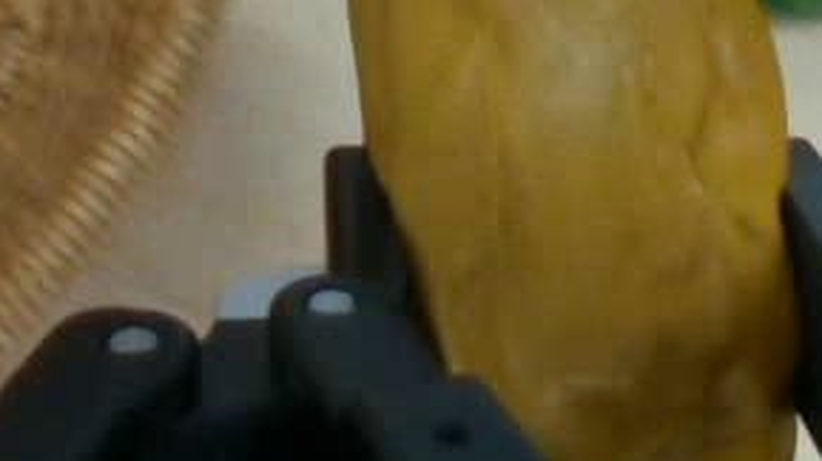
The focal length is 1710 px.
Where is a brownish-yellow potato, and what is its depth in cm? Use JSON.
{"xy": [578, 143], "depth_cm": 16.8}
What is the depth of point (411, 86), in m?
0.17
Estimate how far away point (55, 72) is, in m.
0.35
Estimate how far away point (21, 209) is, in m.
0.31
